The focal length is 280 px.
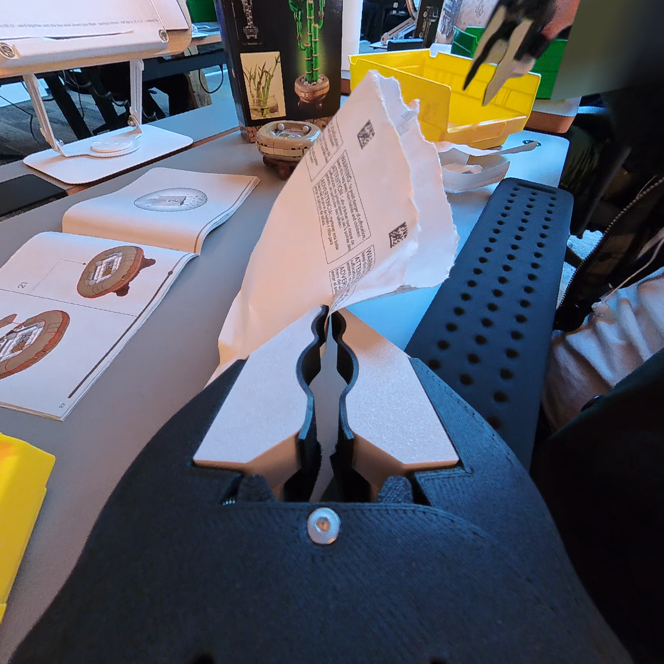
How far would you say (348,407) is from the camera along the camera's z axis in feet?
0.256

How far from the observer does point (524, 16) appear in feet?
1.332

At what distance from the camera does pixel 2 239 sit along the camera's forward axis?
1.054 ft

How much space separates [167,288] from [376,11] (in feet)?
16.418

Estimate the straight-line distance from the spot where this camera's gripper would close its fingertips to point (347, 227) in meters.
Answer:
0.041

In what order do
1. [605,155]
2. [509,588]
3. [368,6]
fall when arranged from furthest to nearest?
1. [368,6]
2. [605,155]
3. [509,588]

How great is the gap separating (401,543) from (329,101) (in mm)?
678

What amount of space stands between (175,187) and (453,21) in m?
1.412

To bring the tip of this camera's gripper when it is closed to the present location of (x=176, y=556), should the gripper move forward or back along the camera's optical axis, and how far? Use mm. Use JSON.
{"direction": "back", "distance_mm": 106}

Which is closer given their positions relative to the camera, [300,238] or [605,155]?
[300,238]

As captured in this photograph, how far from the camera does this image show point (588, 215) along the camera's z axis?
926 millimetres

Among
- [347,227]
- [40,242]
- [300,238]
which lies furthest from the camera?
[40,242]

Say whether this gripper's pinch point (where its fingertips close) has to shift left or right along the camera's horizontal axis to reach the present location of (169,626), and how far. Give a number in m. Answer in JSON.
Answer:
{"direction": "left", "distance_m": 0.023}

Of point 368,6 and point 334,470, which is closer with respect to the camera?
point 334,470

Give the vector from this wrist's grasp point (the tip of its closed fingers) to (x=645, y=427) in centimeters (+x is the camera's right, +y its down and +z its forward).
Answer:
(18.7, 7.1, 1.3)

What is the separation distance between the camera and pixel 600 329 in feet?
0.874

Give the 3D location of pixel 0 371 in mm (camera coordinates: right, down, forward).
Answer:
(-259, 31, 217)

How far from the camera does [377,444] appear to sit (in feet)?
0.223

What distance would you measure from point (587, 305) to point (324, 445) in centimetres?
30.0

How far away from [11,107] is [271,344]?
4712 mm

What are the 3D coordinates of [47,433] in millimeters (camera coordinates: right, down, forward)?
(-194, 69, 190)

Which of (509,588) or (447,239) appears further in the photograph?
(447,239)

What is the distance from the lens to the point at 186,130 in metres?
0.555

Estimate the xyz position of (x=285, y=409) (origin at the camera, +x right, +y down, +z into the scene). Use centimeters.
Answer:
(-1.3, 2.2, 7.8)

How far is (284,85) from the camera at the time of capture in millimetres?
484

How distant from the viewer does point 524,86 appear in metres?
0.488

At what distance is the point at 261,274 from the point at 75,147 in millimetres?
561
